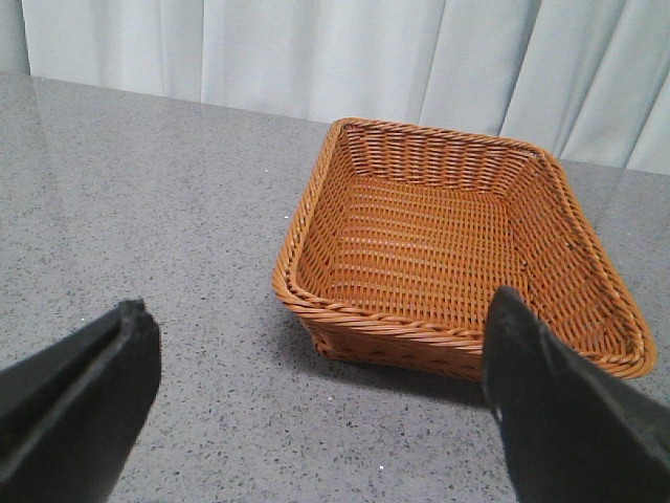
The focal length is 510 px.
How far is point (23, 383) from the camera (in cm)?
6.9
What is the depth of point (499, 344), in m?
0.098
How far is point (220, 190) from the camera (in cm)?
54.5
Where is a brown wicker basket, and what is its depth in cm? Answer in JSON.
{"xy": [417, 219], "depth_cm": 52.3}
